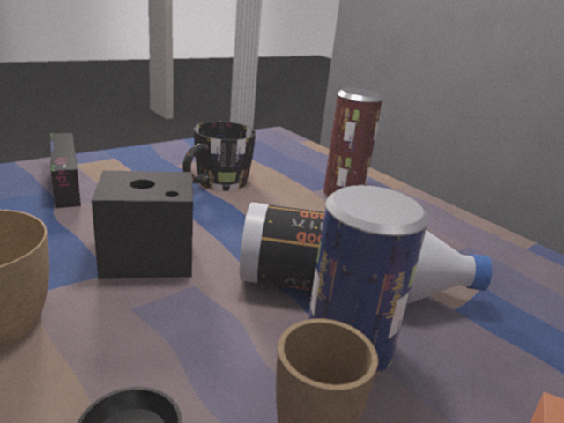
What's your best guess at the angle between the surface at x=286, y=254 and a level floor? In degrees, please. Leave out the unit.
70
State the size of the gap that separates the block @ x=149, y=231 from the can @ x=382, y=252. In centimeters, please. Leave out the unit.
12
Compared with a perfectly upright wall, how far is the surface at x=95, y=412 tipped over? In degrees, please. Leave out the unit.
34
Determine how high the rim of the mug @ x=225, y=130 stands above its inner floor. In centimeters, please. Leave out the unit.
7
